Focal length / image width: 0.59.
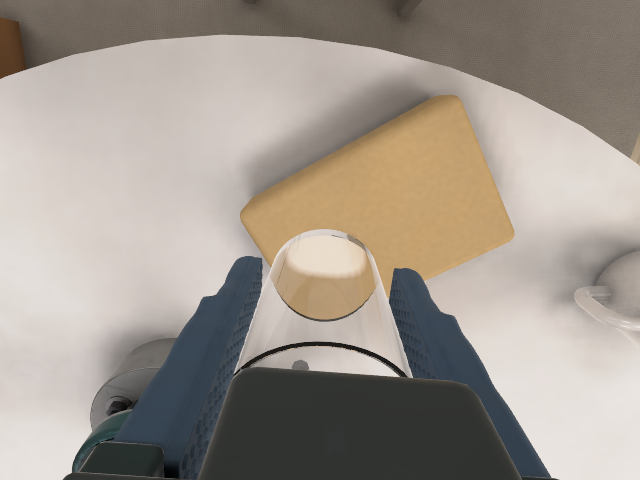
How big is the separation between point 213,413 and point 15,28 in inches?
48.03

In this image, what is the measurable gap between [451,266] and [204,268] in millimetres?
217

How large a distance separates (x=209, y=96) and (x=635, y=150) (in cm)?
115.4

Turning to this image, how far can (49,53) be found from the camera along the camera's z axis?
3.127 feet

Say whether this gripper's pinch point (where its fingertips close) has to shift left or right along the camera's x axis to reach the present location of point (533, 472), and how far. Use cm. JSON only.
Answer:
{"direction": "right", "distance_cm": 3.8}

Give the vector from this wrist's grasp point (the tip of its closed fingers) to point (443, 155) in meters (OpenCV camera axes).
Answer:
(0.083, -0.076, 0.100)

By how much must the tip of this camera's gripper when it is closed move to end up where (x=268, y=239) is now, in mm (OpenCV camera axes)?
(-42, -18, 125)

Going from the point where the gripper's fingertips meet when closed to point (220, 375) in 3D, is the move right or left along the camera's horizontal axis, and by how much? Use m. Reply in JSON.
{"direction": "left", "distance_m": 0.028}

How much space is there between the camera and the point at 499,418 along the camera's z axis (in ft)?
0.28

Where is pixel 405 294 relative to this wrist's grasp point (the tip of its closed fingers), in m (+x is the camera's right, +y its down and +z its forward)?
(0.029, 0.003, -0.026)

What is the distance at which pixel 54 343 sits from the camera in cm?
39.0

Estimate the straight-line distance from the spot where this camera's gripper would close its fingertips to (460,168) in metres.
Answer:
0.16

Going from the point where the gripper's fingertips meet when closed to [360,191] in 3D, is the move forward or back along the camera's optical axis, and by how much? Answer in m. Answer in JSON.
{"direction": "forward", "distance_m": 0.110}

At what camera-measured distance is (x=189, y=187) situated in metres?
0.33

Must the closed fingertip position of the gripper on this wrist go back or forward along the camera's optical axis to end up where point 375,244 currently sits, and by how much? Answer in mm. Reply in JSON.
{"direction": "forward", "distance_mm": 124}

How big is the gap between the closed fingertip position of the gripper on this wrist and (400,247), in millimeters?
138

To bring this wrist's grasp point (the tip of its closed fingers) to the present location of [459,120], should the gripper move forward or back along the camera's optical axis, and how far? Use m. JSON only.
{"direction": "forward", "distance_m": 0.092}

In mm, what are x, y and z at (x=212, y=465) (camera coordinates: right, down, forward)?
(-10, 21, 35)

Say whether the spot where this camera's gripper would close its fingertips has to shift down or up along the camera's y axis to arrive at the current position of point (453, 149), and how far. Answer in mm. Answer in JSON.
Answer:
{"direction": "up", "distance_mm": 80}

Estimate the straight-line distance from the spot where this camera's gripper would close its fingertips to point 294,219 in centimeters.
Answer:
12.5
